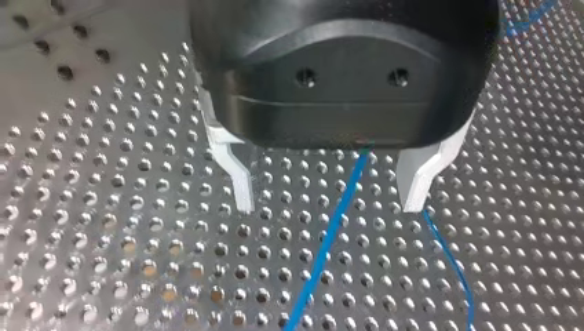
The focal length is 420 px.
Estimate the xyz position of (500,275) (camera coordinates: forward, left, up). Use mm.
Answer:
(310, -150, -71)

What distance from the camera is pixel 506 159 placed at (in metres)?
0.368

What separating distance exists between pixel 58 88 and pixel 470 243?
323 mm

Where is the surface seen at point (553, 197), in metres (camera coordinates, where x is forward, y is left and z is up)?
(0.358, -0.218, -0.017)

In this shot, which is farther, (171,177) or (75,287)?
(171,177)

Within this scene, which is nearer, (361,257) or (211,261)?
(211,261)

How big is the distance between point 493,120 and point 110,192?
1.078 feet

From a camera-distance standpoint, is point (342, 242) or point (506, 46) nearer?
point (342, 242)

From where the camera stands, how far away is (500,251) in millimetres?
324

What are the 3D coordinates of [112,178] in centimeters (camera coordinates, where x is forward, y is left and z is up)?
(27.9, 12.3, 0.0)

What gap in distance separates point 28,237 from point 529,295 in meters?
0.339

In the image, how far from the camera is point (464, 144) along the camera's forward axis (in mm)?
365

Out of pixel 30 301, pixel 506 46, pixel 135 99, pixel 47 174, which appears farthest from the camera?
pixel 506 46

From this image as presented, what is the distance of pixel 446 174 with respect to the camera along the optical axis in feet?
1.128

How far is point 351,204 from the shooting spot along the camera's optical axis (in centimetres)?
31.0

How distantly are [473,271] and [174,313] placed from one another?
0.691 feet

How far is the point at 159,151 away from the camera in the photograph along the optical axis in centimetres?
29.6

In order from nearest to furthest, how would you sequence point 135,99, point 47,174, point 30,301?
point 30,301, point 47,174, point 135,99

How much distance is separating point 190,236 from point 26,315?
0.320ft

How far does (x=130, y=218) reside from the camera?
0.269 metres

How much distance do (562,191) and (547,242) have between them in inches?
2.21

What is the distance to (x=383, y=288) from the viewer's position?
0.284 metres

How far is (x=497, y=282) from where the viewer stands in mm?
307
